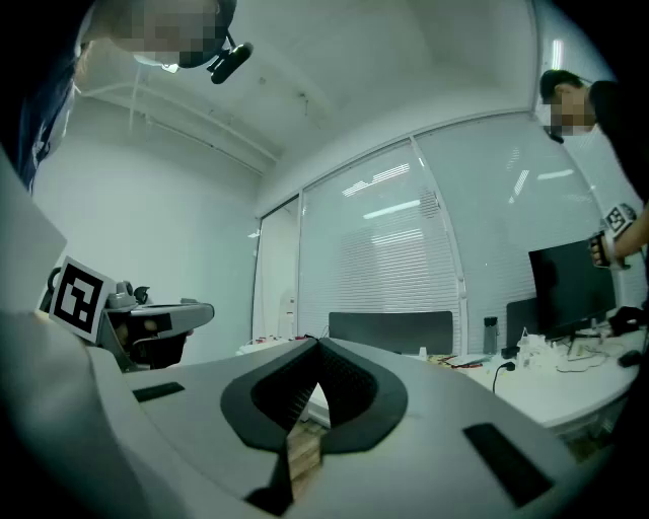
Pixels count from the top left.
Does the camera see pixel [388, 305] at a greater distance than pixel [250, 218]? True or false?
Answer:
false
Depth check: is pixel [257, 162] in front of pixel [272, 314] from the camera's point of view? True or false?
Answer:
false
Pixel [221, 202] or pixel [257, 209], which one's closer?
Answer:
pixel [221, 202]
